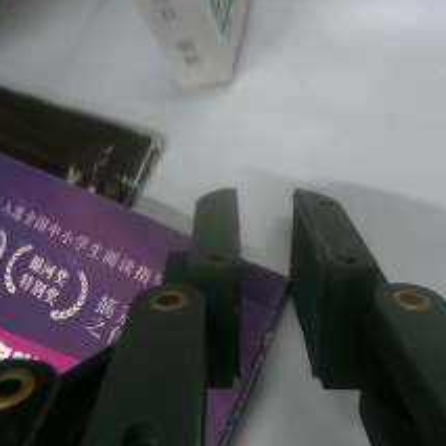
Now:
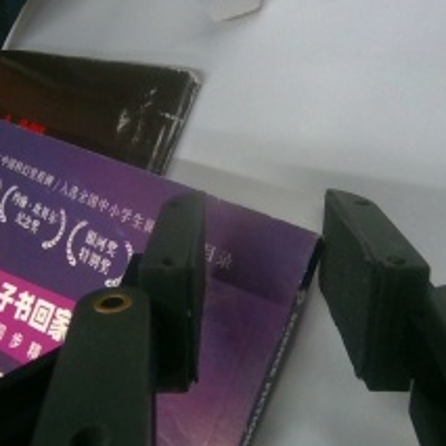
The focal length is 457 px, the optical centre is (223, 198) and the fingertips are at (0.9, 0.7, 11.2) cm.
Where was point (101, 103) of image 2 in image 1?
[51, 148]
